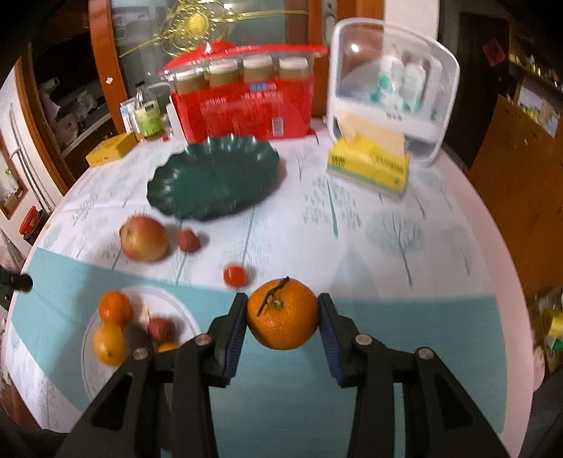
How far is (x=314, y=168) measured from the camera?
0.38 m

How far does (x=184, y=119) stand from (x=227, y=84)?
0.404ft

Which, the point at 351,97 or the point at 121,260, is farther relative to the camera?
the point at 351,97

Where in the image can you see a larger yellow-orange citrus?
(108,340)

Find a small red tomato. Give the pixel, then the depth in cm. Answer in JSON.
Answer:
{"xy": [234, 275], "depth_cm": 22.2}

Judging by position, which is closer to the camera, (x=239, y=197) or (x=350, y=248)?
(x=350, y=248)

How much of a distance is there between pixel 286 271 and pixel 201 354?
18.6 centimetres

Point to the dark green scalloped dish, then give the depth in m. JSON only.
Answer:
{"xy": [214, 175], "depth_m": 0.361}

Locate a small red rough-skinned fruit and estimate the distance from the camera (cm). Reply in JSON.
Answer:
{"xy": [188, 240], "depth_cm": 25.0}

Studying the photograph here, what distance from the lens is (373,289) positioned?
23.1 cm

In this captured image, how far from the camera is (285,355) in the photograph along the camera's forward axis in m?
0.19

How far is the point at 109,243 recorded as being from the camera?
283 mm

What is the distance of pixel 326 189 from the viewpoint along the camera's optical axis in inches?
13.35

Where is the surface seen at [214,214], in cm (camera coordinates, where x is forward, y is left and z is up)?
(31.0, 10.1, 4.1)

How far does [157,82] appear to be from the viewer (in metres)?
0.42

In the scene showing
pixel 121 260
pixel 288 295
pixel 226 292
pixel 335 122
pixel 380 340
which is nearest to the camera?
pixel 288 295

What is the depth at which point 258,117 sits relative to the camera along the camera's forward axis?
1.273 feet

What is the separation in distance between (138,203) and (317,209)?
0.33m

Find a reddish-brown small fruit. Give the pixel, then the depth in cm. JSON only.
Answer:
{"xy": [161, 328], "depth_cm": 18.3}

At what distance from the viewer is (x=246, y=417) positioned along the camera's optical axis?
15.3 cm

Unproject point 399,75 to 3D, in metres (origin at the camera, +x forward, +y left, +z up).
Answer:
(0.297, -0.245, 0.348)

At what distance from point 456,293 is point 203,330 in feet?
1.06

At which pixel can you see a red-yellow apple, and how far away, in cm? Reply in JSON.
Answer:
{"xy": [143, 237], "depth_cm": 22.4}
